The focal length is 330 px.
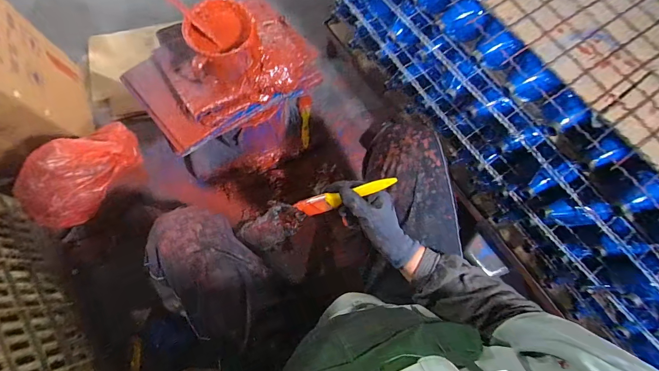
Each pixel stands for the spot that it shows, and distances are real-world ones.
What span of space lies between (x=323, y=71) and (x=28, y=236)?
928 millimetres

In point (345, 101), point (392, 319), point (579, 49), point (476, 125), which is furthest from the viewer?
point (345, 101)

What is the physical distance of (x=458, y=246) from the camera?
0.588 metres

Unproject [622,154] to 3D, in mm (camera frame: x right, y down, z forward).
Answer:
(453, -48, 540)

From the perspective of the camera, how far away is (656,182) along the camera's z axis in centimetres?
52.0

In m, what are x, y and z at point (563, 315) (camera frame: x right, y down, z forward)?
(0.554, 0.308, 0.822)

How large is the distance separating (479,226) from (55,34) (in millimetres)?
1517

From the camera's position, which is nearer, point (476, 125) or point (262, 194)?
point (476, 125)

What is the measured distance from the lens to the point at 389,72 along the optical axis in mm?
879

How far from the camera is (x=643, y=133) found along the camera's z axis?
585 mm

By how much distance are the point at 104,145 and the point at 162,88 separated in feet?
0.607

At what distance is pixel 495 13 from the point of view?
611 millimetres

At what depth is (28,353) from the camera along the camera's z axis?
0.604 metres

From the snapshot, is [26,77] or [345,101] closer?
[26,77]

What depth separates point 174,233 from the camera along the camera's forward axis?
486mm

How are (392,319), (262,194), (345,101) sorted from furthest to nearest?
(345,101)
(262,194)
(392,319)

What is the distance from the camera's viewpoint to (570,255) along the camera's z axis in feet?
2.291

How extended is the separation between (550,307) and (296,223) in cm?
67.3

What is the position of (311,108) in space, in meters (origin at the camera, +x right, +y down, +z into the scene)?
(-0.057, -0.231, 0.996)

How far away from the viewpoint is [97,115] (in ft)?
3.385

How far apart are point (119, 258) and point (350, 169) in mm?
720

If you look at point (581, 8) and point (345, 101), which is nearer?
point (581, 8)

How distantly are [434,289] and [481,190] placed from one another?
1.444ft
